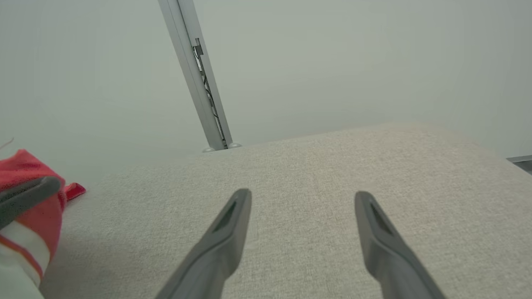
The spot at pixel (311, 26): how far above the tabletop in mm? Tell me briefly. Its height is 120 millimetres.
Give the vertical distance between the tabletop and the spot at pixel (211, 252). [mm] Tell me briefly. It's 113 millimetres up.
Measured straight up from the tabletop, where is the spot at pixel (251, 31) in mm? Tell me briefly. It's 122 millimetres up.
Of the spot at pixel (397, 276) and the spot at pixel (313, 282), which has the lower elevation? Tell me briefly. The spot at pixel (313, 282) is lower.
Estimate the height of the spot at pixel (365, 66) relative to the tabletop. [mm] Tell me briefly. Its height is 25 millimetres.
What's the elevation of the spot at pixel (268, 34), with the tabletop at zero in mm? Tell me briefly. It's 113 millimetres up.
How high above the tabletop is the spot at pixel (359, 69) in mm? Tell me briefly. Its height is 20 millimetres.
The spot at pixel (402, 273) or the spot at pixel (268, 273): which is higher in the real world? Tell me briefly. The spot at pixel (402, 273) is higher.
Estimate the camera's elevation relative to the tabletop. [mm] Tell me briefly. The camera is at 171 millimetres.
